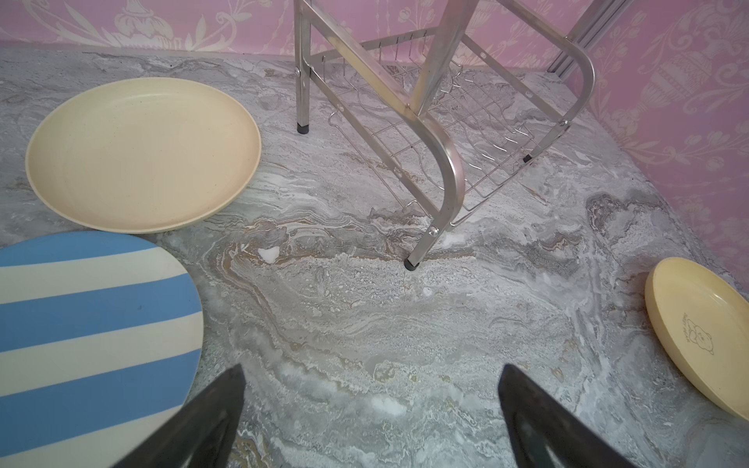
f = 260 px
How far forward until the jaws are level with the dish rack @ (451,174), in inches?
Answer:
Close to 5.1 in.
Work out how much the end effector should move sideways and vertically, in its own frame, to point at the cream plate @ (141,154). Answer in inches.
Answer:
It's 9.8 in to the left and 1.1 in up in the gripper's frame.
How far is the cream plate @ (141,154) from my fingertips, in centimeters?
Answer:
Looks like 34.3 cm.
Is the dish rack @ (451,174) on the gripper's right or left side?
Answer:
Right, judging by the image.
